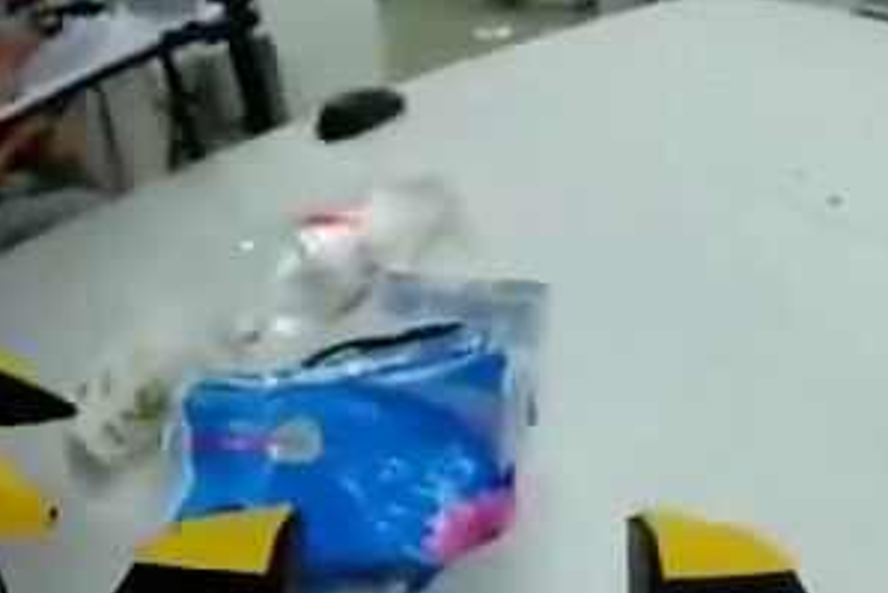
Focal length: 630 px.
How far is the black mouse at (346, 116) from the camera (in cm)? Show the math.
Actual span ≈ 9.1 cm
Opposite edges: (315, 132), (395, 92)
Span in pixels = √((395 − 315)² + (132 − 92)²) = 89 px
Depth = focal length × actual span ÷ span in pixels = 630 × 9.1 ÷ 89 = 64.4 cm
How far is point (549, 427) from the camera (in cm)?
27.3
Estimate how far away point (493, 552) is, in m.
0.22
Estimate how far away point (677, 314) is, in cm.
32.4
